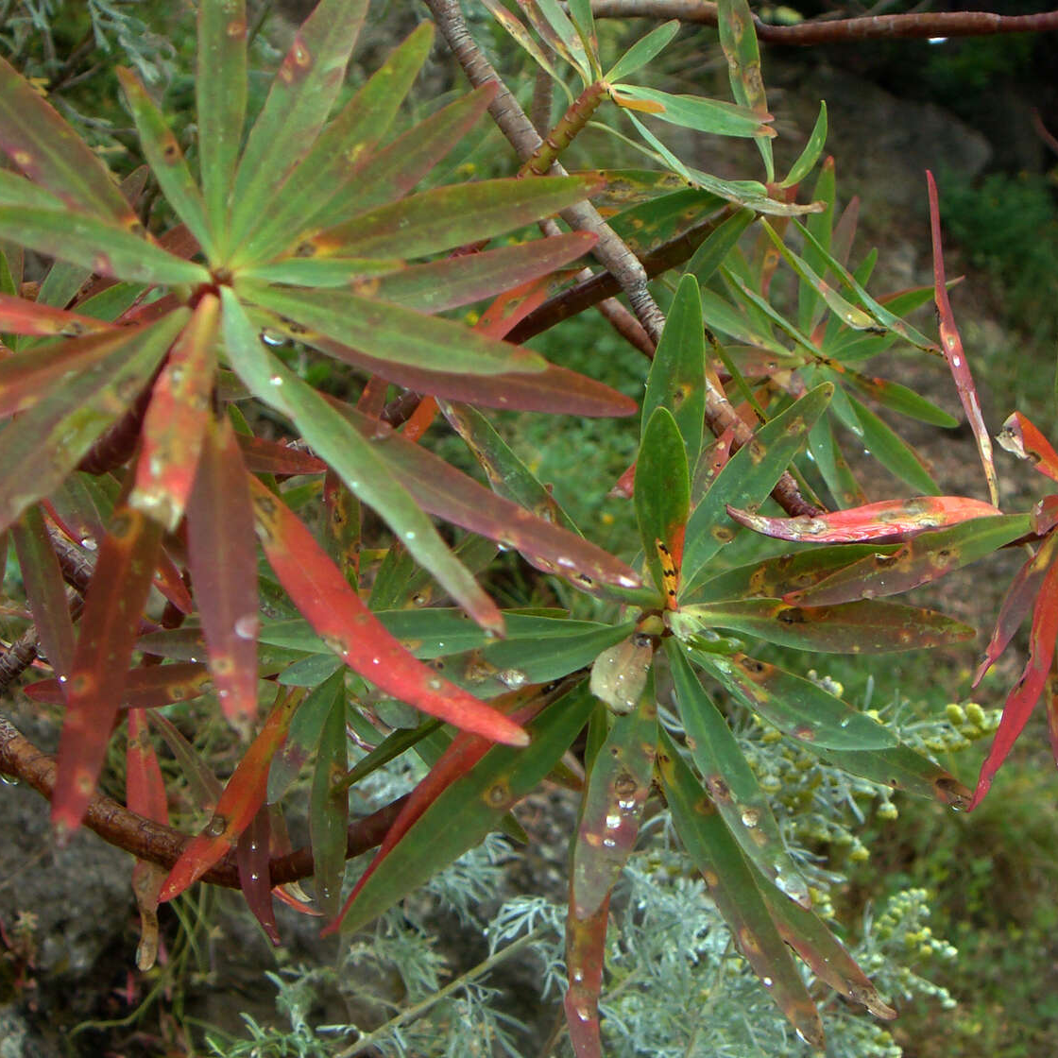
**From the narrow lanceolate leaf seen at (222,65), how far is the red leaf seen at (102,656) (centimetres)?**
A straight line from the narrow lanceolate leaf seen at (222,65) to the red leaf seen at (102,656) would be 10.3 centimetres long.

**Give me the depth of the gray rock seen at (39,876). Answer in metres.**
The distance from the camera to the gray rock seen at (39,876) is 0.737 metres.

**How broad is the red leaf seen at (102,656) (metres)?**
Width-wise, the red leaf seen at (102,656) comes in at 0.008 metres.

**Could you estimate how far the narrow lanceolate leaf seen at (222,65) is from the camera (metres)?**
Measured from the camera, the narrow lanceolate leaf seen at (222,65) is 0.280 metres away.

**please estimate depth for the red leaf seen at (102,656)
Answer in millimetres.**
The red leaf seen at (102,656) sits 261 millimetres from the camera.

